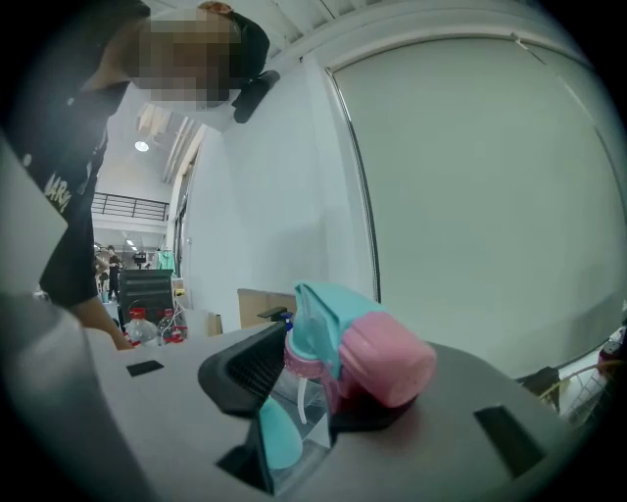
**what is distance of the point at (192, 225) to the camera**
61.0in from the camera.

**what is distance of the point at (200, 319) to the camera**
38.8in from the camera.

**what is distance of the point at (337, 147) to the camera**
19.0in from the camera.

**what is distance of the point at (283, 179) to the camera**
25.9in from the camera.

